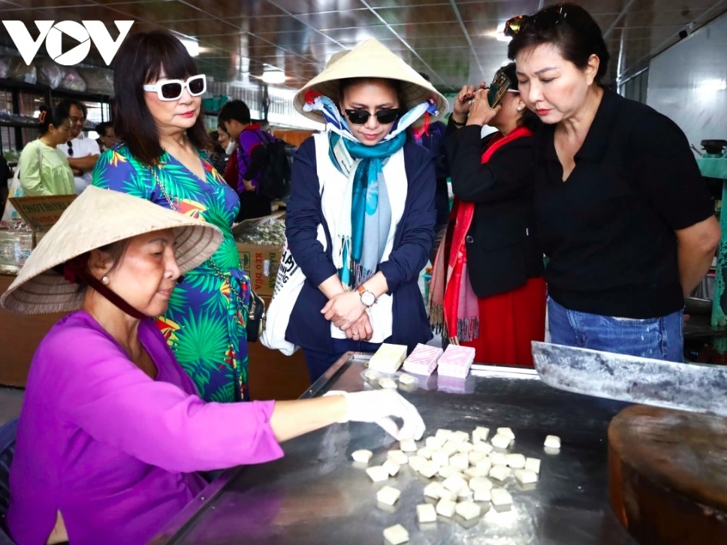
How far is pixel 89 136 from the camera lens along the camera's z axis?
349 inches

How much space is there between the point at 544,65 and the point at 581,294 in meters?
0.58

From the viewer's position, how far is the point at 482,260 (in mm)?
1986

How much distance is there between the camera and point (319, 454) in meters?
1.16

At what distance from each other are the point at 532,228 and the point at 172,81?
1162 millimetres

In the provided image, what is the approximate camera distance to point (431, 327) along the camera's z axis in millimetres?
2164

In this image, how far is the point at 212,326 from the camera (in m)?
1.76

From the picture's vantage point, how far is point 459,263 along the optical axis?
6.74 ft

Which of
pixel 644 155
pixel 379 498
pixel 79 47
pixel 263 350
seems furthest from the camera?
pixel 79 47

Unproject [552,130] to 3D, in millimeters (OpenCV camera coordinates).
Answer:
(522, -391, 1692)

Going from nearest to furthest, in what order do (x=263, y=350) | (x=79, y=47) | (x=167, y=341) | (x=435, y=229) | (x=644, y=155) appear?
(x=644, y=155)
(x=167, y=341)
(x=435, y=229)
(x=263, y=350)
(x=79, y=47)

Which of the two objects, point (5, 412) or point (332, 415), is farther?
point (5, 412)

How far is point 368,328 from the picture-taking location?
5.78 feet

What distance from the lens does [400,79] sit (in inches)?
71.1

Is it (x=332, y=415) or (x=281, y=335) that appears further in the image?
(x=281, y=335)

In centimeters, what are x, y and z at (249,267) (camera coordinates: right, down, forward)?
(-63, -3, 345)

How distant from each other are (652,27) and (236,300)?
6.84 metres

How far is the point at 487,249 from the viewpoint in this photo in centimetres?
198

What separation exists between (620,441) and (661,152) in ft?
2.41

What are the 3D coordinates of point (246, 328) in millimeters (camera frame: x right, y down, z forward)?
(-363, 174, 1922)

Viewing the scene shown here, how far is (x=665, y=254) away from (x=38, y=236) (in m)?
2.91

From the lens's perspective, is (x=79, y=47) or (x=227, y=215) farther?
(x=79, y=47)

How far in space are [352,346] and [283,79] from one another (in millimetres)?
10513
